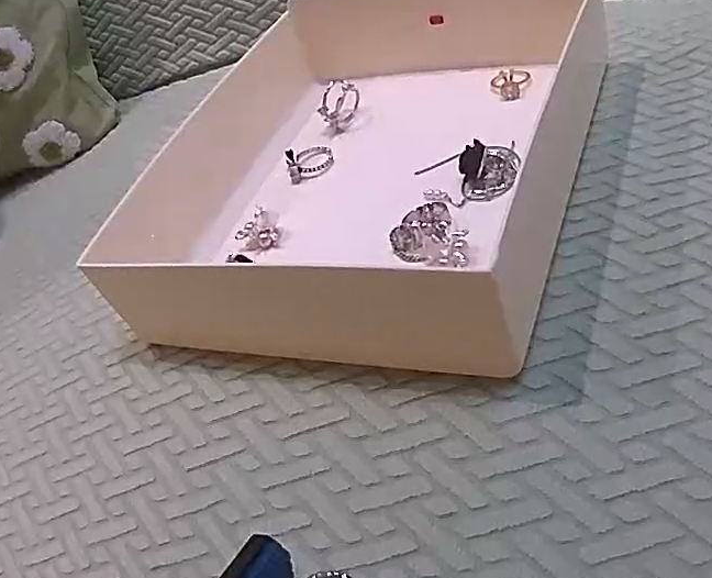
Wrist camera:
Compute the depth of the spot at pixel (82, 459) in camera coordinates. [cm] Approx. 25.6 centimeters
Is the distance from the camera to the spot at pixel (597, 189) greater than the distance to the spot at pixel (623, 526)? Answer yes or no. Yes
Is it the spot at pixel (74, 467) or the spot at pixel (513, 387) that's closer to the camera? The spot at pixel (513, 387)
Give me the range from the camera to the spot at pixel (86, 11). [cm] Approx. 49.2 centimeters
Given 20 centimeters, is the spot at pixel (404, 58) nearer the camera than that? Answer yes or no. No
